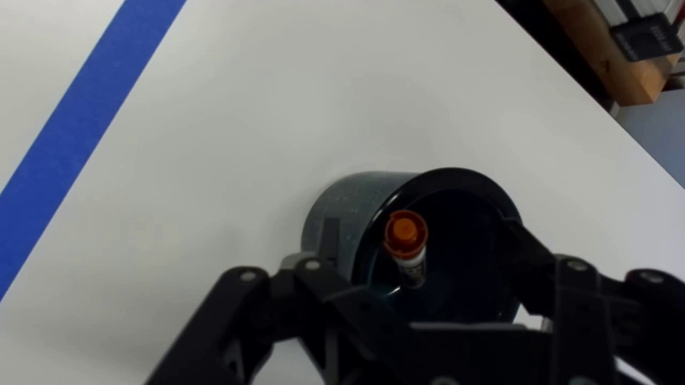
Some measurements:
The spot at [509, 168] and the tape seen at [78, 122]: which is further from the camera?
The spot at [509, 168].

What's the distance from my viewpoint to the spot at [349, 129]? A rough figure will do.
10 inches.

Report the depth value at the spot at [144, 70]. A rough figure will do.
8 inches.

